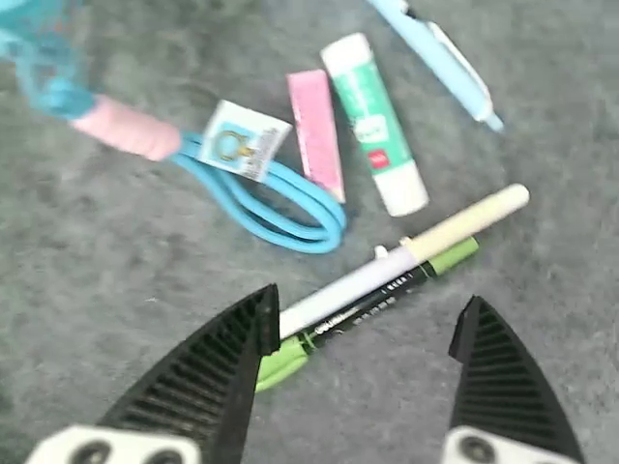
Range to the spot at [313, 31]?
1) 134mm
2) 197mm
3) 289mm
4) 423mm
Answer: 2
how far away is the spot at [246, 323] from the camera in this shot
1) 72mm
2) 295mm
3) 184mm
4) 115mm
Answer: 4
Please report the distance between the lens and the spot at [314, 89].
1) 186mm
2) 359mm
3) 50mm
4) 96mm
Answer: 1
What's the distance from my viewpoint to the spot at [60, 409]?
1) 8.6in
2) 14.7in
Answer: 1
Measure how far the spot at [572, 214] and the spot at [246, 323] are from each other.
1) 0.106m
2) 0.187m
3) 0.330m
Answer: 2
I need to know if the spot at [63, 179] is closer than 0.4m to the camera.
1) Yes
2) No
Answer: 1
